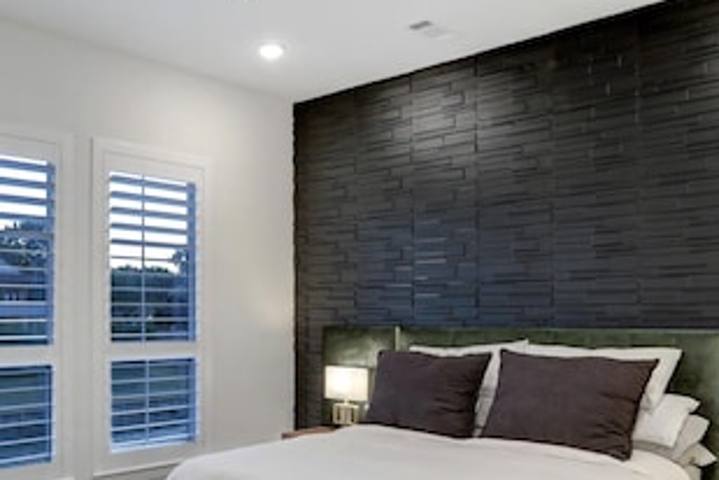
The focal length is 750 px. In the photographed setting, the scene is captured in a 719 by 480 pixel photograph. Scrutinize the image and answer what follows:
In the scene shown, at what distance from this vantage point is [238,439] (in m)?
5.21

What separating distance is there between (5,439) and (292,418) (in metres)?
2.33

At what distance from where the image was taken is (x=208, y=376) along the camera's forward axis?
16.3 feet

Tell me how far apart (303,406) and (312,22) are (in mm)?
2809

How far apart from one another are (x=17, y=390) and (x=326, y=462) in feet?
6.21

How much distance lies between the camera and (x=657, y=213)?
165 inches

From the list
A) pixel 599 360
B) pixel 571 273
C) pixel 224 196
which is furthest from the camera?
pixel 224 196

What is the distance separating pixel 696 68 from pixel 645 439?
74.0 inches

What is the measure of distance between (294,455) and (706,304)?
2.21 m

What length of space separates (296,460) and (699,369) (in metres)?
2.03

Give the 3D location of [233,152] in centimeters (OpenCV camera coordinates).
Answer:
(-91, -61, 537)

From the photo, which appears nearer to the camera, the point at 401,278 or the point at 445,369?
the point at 445,369

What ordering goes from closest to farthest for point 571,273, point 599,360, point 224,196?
point 599,360 < point 571,273 < point 224,196

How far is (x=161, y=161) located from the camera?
190 inches

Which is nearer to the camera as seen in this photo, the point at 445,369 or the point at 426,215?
the point at 445,369

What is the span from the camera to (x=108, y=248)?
14.5 feet

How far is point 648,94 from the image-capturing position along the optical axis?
4.29 meters

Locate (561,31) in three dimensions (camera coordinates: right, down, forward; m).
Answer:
(1.11, -1.15, 4.62)

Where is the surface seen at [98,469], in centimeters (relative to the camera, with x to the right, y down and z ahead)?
(-158, 139, 427)

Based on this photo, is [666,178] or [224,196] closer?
[666,178]

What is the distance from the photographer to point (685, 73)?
4192 millimetres

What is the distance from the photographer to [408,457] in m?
3.41

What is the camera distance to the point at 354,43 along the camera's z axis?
4.70 m
